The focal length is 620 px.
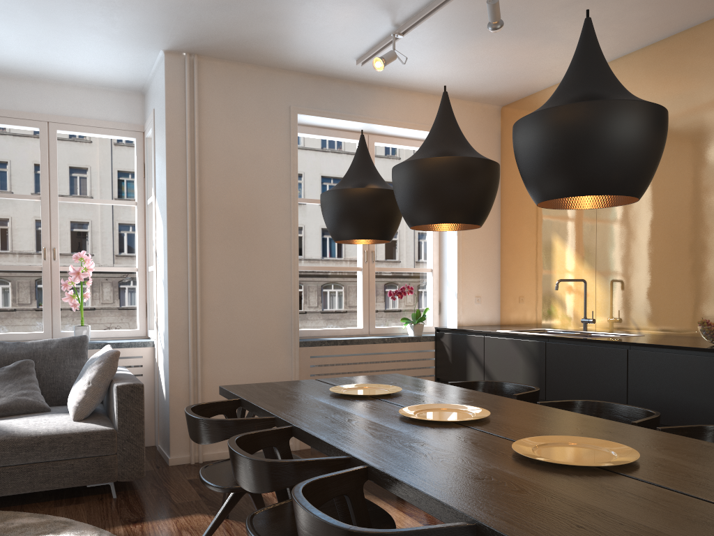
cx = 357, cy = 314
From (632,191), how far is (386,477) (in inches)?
39.3

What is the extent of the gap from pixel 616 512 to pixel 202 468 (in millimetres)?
1875

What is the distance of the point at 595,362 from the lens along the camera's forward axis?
3.61m

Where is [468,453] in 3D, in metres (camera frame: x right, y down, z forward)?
(0.33, 0.42, 1.85)

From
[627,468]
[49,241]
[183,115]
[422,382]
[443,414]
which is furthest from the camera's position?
[49,241]

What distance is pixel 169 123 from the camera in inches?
163

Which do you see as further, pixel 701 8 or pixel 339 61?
pixel 339 61

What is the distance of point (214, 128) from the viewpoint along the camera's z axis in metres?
4.28

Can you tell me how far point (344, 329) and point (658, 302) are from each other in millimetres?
2306

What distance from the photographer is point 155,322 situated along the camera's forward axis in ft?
15.2

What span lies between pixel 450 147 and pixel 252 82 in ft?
8.61

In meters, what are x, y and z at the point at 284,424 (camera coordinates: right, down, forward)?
(-0.28, 0.42, 2.36)

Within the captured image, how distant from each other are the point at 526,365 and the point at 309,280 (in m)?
48.4

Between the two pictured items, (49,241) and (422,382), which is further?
(49,241)

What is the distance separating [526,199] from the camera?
512 centimetres

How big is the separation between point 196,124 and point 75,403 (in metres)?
1.98

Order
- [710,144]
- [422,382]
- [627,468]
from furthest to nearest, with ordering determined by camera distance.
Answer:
[710,144] > [422,382] > [627,468]

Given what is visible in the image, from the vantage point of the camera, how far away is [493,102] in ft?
17.3

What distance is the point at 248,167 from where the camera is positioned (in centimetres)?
439

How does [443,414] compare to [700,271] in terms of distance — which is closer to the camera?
[443,414]

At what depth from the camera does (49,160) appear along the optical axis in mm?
4680

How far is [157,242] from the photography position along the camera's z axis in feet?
14.8

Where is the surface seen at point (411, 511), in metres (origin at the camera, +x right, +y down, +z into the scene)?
(0.29, 1.05, 3.29)
